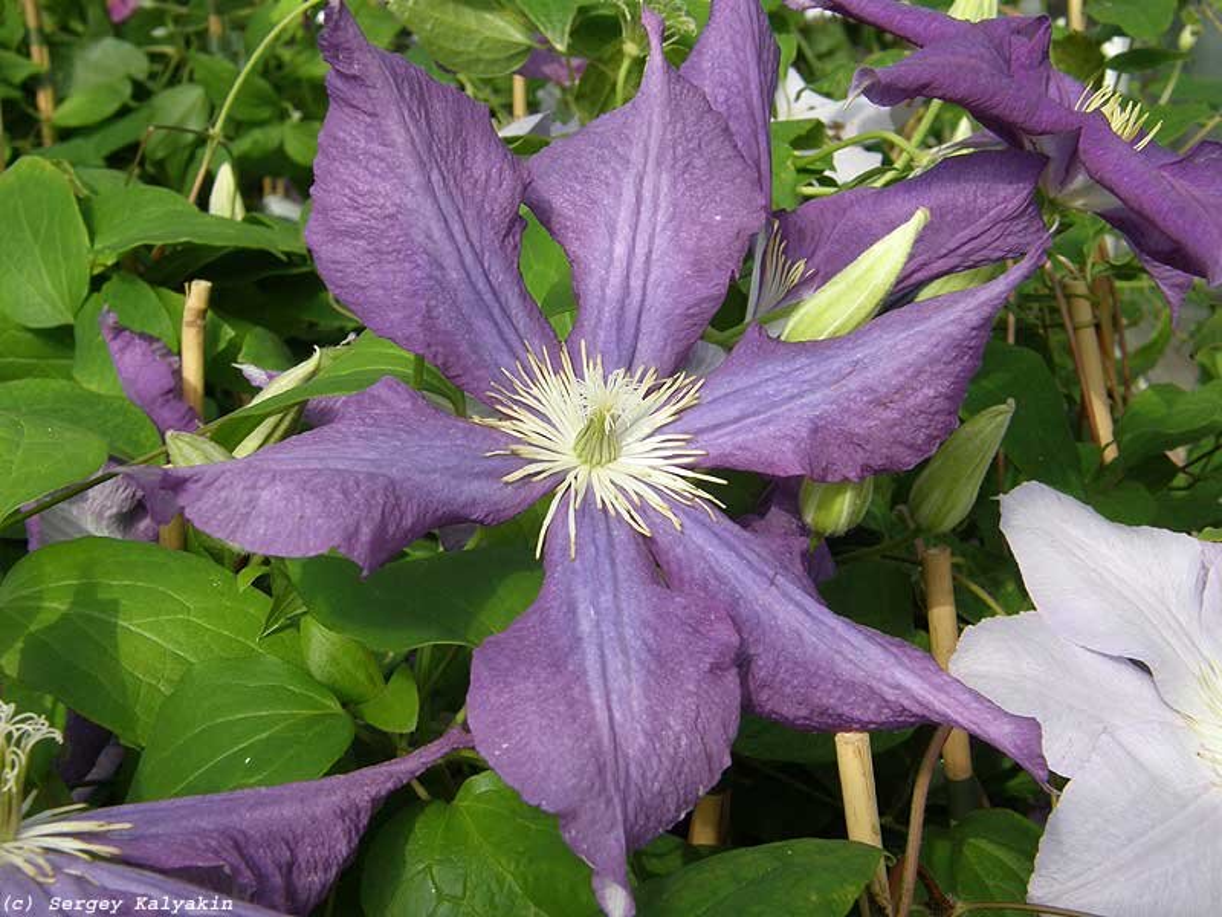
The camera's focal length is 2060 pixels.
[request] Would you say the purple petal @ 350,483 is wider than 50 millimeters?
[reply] nope
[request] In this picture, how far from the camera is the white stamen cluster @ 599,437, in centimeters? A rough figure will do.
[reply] The depth is 34 centimeters.
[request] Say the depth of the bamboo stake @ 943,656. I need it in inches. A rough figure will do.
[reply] 15 inches.
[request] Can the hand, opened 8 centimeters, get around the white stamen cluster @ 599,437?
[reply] yep
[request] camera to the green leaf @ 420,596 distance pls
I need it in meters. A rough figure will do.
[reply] Somewhere near 0.33 meters.
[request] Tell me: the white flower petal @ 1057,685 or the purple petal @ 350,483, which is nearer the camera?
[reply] That would be the purple petal.
